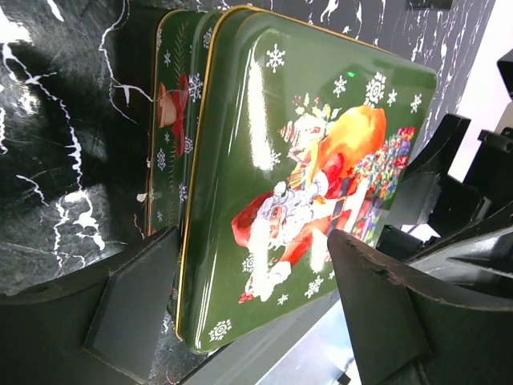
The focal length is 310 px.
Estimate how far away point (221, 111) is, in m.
0.109
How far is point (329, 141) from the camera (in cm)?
15.0
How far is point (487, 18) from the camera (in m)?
0.503
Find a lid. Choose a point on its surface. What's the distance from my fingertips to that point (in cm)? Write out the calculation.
Where the fingertips would meet: at (253, 236), depth ≈ 14.9 cm
Lid: at (313, 116), depth ≈ 13.4 cm
Ahead = object depth - fingertip depth = 13.4 - 14.9 = -1.5 cm
Right of the fingertips ≈ 2.6 cm
Down from the fingertips ≈ -5.3 cm
Straight-line distance = √(ahead² + right² + down²) = √((-1.5)² + 2.6² + (-5.3)²) = 6.1 cm
